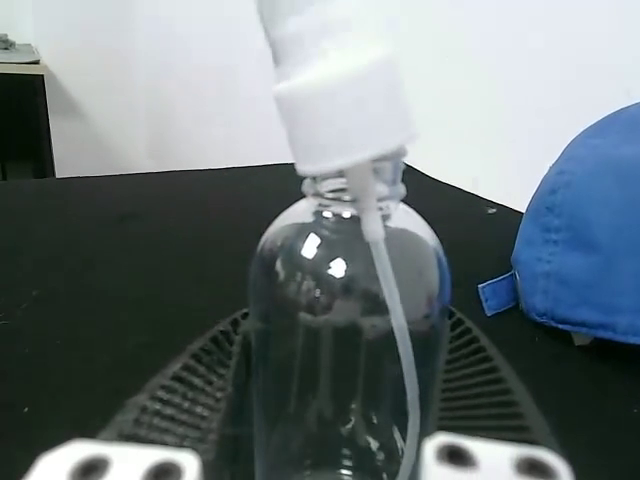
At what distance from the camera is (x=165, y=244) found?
0.811 feet

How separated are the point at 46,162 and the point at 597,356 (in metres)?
1.632

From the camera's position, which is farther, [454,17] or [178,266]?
[454,17]

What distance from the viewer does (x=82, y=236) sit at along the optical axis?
248 millimetres

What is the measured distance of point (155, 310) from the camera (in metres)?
0.198

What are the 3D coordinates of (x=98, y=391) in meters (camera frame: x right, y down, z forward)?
(-0.074, 0.053, 0.157)

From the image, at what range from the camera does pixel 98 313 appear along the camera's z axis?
0.193 metres

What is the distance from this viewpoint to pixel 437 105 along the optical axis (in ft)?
1.654

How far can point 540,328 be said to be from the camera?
0.216 m

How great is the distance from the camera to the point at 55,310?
0.193 meters

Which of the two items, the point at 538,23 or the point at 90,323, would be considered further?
the point at 538,23

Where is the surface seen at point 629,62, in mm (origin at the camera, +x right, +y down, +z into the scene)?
(258, -143, 371)

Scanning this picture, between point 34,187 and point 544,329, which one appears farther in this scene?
point 34,187

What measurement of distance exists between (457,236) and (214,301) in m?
0.204

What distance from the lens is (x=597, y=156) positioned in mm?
225

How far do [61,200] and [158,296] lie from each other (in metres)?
0.129

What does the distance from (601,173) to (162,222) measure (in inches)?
9.22

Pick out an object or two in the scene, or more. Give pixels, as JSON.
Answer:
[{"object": "held bottle", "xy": [340, 340]}]
